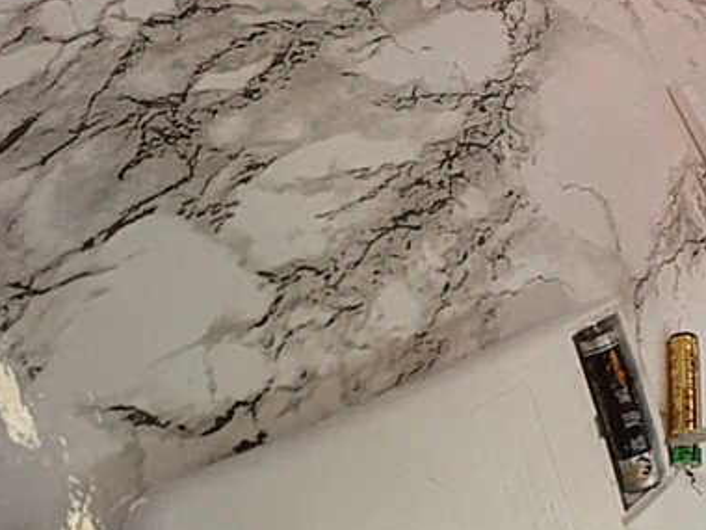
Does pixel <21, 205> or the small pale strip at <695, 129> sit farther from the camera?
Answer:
The small pale strip at <695, 129>
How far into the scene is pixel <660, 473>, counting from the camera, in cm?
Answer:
About 15 cm
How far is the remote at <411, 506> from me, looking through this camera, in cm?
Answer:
About 10 cm
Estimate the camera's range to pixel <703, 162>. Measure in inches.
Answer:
About 10 in
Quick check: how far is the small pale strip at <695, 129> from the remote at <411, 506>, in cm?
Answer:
About 25 cm
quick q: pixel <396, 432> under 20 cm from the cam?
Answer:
Yes
